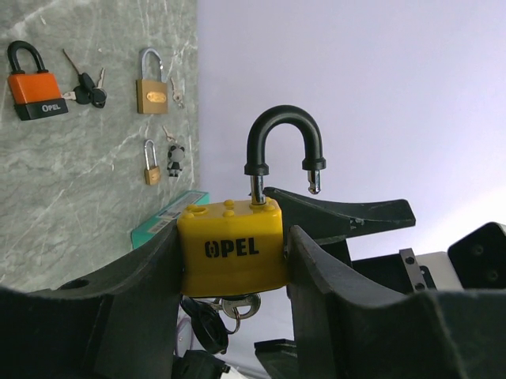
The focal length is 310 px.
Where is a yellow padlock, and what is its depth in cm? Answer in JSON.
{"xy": [231, 238], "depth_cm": 12.3}
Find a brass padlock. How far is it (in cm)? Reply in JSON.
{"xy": [152, 91], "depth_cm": 48.0}
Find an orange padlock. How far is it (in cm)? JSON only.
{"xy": [35, 91], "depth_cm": 30.0}
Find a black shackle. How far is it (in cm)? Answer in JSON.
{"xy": [278, 114], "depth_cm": 12.4}
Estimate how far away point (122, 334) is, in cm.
6.8
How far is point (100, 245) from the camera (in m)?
0.43
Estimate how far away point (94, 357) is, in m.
0.06
